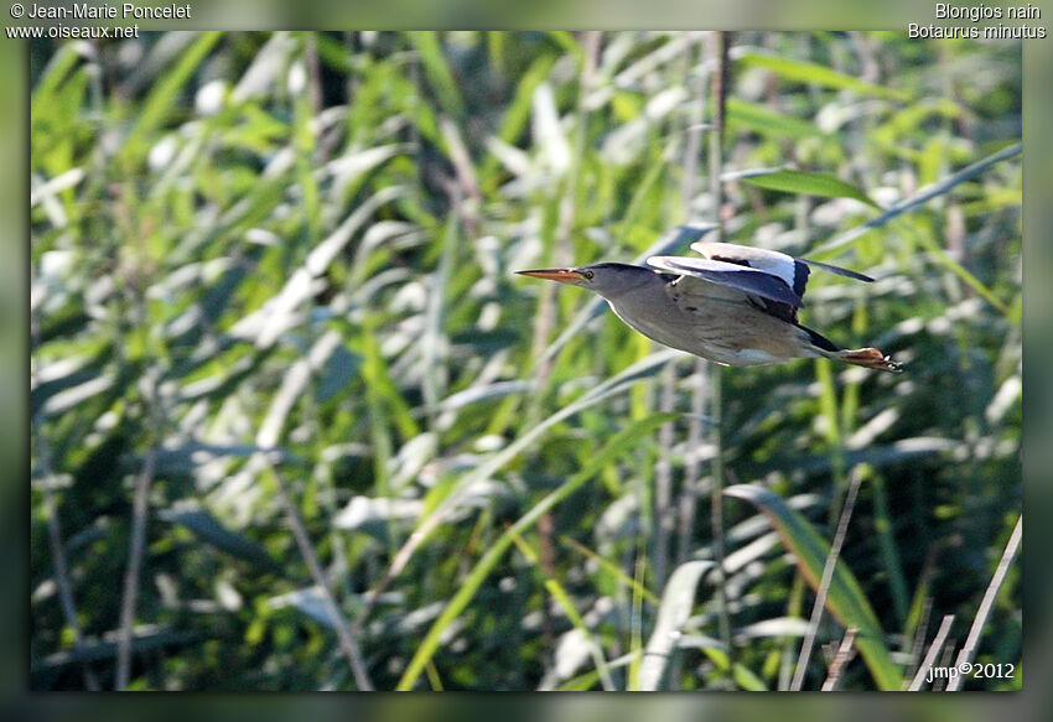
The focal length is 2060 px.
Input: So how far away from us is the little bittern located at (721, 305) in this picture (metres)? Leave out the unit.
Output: 1.90
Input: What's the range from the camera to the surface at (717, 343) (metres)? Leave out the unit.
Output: 1.86
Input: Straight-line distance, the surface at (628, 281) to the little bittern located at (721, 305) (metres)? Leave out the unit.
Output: 0.09
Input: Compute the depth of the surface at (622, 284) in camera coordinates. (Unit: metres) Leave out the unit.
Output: 1.91
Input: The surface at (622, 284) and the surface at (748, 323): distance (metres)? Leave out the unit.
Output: 0.12
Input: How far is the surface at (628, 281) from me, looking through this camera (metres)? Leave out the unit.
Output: 1.92
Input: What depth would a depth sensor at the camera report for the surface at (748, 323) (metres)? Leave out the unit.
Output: 1.89
